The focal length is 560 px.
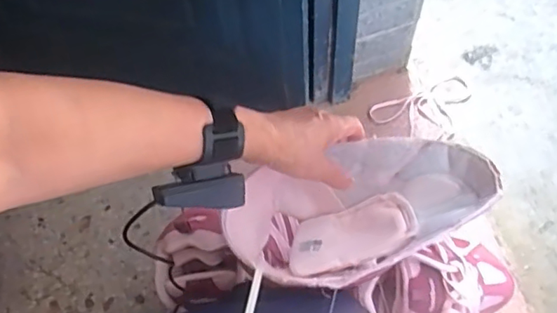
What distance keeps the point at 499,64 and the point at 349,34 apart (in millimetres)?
449

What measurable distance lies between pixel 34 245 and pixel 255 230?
563 mm

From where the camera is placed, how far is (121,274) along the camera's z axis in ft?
3.044

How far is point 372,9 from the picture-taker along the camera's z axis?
0.943 meters

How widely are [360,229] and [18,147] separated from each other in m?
0.335

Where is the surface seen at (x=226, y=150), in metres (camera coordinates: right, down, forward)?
(-0.039, -0.004, 0.422)

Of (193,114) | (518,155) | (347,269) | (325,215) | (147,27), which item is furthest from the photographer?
(518,155)

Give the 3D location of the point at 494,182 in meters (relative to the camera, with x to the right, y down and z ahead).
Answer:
(0.184, 0.022, 0.479)

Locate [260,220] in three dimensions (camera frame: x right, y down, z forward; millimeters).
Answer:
(-19, 66, 584)

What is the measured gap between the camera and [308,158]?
1.533ft

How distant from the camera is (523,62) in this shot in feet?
4.026

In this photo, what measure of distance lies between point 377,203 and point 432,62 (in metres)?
0.718

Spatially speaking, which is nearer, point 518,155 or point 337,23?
point 337,23

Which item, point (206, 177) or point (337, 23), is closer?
point (206, 177)

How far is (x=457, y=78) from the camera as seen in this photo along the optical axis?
116.7 centimetres

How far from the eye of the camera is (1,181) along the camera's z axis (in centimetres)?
31.1

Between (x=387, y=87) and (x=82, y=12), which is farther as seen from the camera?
(x=387, y=87)

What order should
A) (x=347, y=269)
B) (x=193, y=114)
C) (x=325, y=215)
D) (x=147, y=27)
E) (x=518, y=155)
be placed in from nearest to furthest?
(x=193, y=114) < (x=347, y=269) < (x=325, y=215) < (x=147, y=27) < (x=518, y=155)

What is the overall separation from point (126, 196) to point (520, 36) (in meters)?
0.919

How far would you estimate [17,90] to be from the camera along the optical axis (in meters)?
0.327

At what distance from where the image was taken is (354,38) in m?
0.953

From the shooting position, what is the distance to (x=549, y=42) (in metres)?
1.266

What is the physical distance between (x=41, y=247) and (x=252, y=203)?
55.3cm
